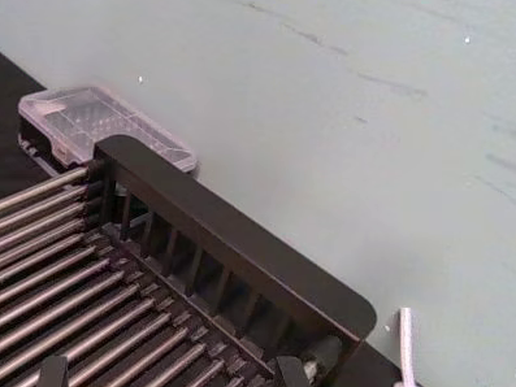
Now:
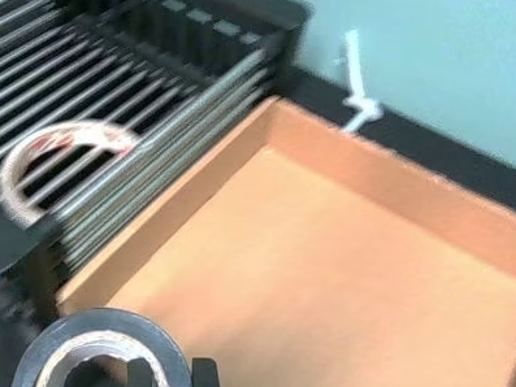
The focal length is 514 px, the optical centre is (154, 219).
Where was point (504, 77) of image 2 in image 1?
out of view
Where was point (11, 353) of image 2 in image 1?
out of view
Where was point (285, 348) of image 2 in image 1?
out of view
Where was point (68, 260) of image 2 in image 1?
out of view
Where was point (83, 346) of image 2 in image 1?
out of view
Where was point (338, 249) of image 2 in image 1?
out of view
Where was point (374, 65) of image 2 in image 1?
[429, 350]
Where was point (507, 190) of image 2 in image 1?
out of view
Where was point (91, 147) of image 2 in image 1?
out of view
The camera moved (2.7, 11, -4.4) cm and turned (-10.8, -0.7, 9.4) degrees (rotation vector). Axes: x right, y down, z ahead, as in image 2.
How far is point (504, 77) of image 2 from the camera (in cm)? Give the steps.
Same point in image 1: out of view, so can't triangulate
Estimated depth ≈ 33.6 cm
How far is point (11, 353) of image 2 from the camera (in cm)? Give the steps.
Same point in image 1: out of view, so can't triangulate
Estimated depth ≈ 26.4 cm
